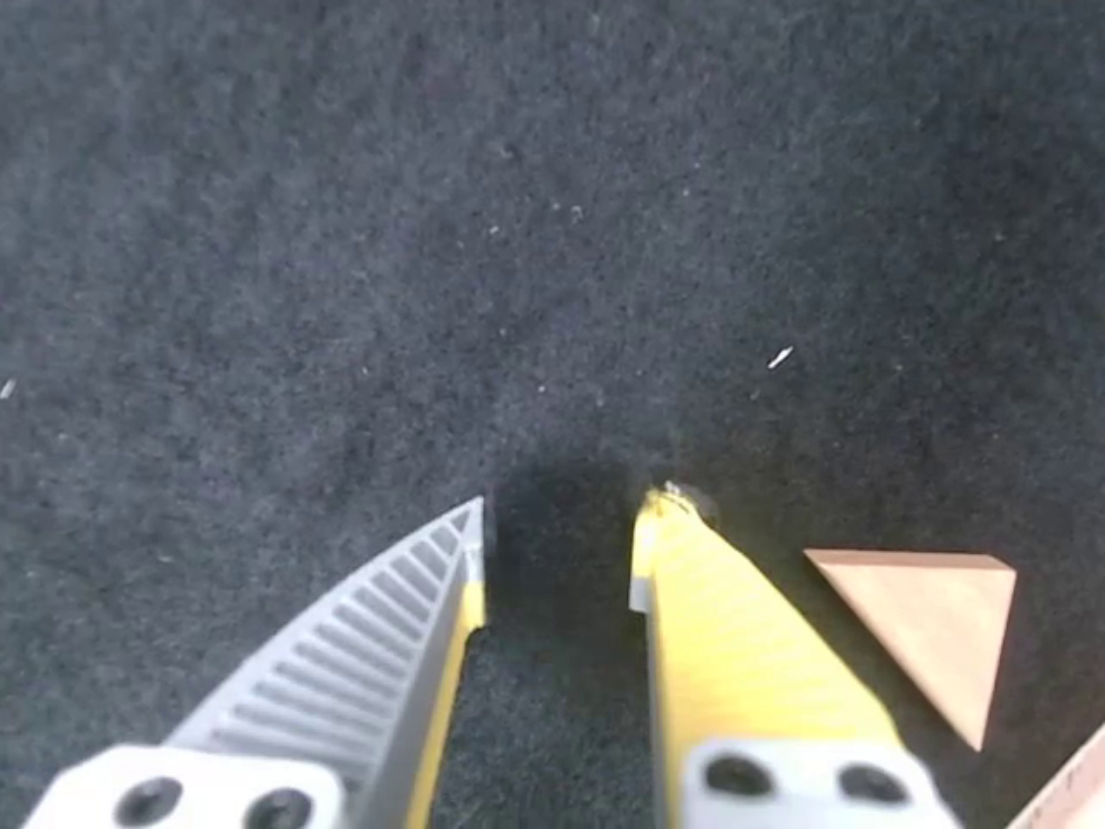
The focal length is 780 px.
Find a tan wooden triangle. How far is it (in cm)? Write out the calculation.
Pixel: (933, 622)
Edges: (890, 652), (999, 560)
Size in the image = sqrt((999 - 890)^2 + (652 - 560)^2) = 143 px
Real size ≈ 2.4 cm
Distance = focal length * real size / size in the image = 780 * 2.4 / 143 = 13.1 cm
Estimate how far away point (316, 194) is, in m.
0.118
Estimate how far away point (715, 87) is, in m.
0.118
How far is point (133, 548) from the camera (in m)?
0.127
